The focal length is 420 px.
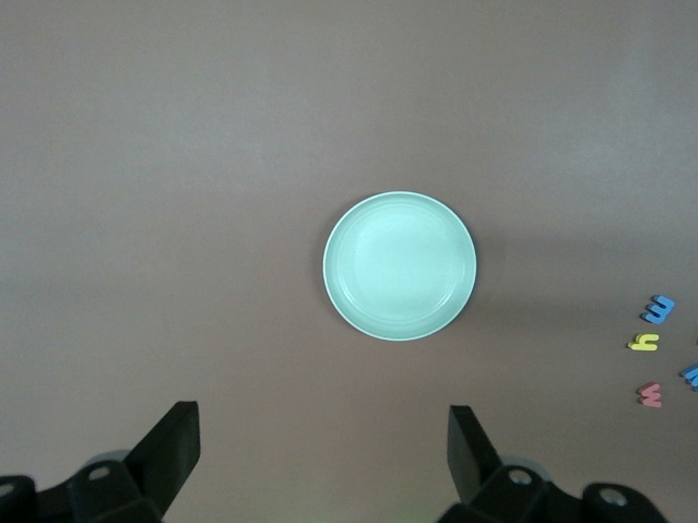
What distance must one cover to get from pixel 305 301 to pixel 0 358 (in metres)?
0.48

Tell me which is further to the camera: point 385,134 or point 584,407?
point 584,407

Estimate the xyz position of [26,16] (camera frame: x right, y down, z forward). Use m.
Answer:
(-0.414, -0.315, 0.549)

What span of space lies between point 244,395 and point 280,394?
0.05 meters

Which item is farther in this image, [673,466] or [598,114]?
[673,466]

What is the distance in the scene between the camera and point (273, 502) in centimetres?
65.6

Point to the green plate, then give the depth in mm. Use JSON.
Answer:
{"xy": [400, 266], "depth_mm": 574}

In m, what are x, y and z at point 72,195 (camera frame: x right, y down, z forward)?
(-0.384, -0.091, 0.586)

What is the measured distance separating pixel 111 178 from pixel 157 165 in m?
0.07

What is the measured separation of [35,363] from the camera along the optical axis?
2.089 ft

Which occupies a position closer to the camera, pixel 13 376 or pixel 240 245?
pixel 240 245

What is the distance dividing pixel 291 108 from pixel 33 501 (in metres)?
0.51

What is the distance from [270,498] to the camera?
2.149 ft

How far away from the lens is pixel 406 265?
1.880ft

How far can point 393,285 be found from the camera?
0.58 m

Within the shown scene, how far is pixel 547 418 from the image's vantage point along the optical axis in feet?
1.99

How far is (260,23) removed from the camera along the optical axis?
533mm

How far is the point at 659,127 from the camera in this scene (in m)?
0.53
